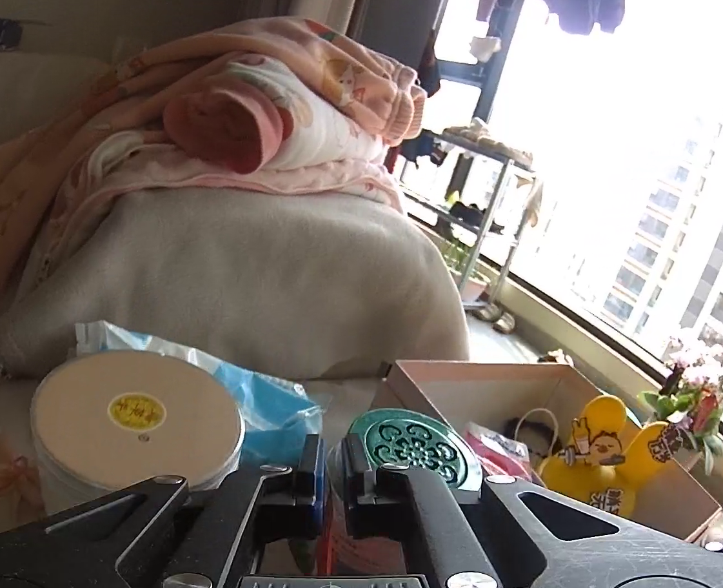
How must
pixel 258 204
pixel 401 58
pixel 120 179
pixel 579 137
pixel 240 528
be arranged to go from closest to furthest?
pixel 240 528 < pixel 120 179 < pixel 258 204 < pixel 401 58 < pixel 579 137

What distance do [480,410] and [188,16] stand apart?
39.72 inches

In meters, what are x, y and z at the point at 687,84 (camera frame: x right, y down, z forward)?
(1.493, -0.975, 1.676)

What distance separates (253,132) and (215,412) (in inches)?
7.20

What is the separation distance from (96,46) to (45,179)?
30.72 inches

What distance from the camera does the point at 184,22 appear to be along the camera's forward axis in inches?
35.55

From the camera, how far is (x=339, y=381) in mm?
381

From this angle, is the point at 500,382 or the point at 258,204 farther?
the point at 500,382

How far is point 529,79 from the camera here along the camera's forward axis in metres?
2.333

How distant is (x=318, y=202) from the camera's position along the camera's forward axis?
0.340 metres

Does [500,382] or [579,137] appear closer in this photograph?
[500,382]

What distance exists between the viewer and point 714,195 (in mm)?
1712

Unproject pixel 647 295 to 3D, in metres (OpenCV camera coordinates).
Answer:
(1.346, -0.013, 1.992)

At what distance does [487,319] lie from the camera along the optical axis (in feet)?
7.411

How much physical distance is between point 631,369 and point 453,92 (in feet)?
6.215

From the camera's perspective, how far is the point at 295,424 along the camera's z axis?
0.691 feet

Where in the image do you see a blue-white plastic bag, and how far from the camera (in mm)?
(257, 392), 218 mm

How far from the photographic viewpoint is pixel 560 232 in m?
2.288
